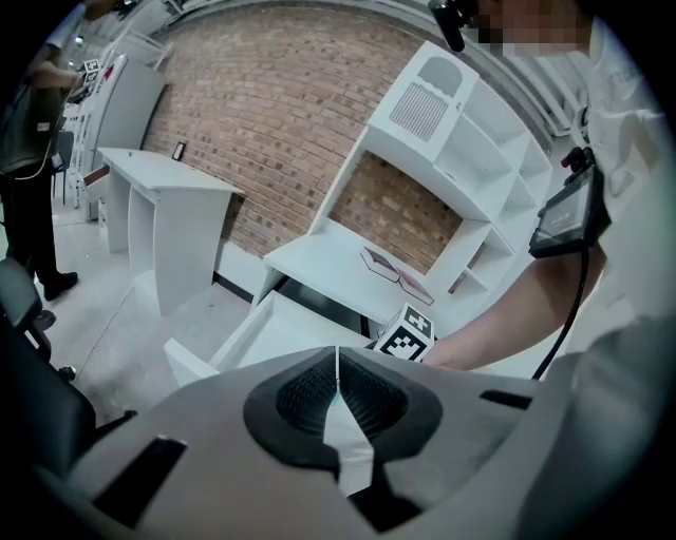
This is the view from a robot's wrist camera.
Operator: Find the depth of pixel (x=206, y=267). Reply in plain English.
Robot: About 898 millimetres.
Operator: Give a pixel on a white desk, and its distance along the optical axis in millimeters. Answer absent if you can't see it.
Robot: (x=316, y=253), 514 millimetres
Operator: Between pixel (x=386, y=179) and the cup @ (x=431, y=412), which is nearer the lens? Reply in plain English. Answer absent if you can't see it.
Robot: absent
